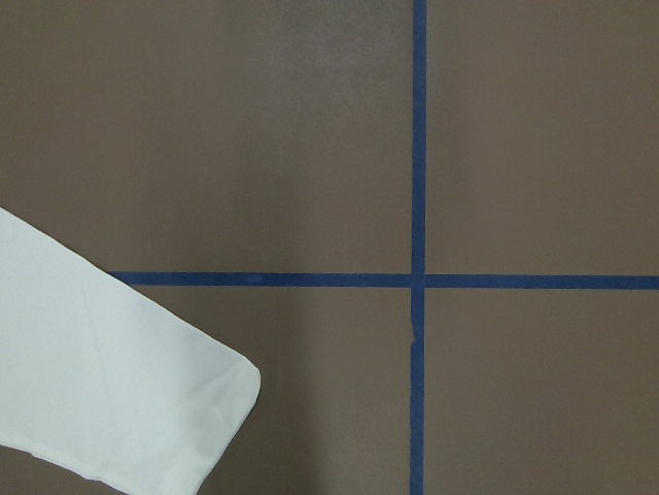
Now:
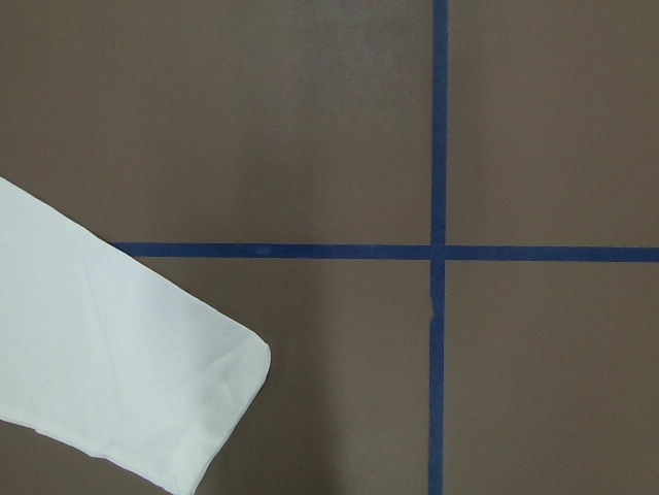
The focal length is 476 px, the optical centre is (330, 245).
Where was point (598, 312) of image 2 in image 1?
[567, 336]
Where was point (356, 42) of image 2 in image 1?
[341, 86]
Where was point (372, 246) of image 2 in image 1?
[356, 275]
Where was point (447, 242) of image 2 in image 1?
[426, 271]
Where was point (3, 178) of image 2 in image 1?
[6, 210]
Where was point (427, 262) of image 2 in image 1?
[408, 289]
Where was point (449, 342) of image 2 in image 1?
[429, 365]
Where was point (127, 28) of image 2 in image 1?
[126, 70]
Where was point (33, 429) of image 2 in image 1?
[30, 453]
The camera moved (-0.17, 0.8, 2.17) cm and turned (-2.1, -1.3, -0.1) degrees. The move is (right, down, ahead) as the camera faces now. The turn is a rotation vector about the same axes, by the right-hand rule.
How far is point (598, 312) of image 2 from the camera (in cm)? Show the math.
In image 1: (567, 336)
Lens distortion: small
Without the rotation = (567, 336) rotated by (2.1, 1.3, 0.1) degrees = (579, 319)
Shift in x = 579 - 598 = -19 px
Pixels from centre = 579 - 330 = 249 px
Depth = (focal length · move right - pixels from centre · move ahead) / shift = (476 · (-0.17) - 249 · 2.17) / (-19) = (-80.92 - 540.33) / (-19) = -621.25 / (-19) = 32.7 cm
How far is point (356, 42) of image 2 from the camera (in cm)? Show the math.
In image 1: (341, 86)
Lens distortion: small
Without the rotation = (341, 86) rotated by (2.1, 1.3, 0.1) degrees = (352, 66)
Shift in y = 66 - 42 = 24 px
Pixels from centre = 66 - 245 = -179 px
Depth = (focal length · move down - pixels from centre · move ahead) / shift = (476 · 0.8 - (-179) · 2.17) / 24 = (380.8 - (-388.43)) / 24 = 769.23 / 24 = 32.1 cm
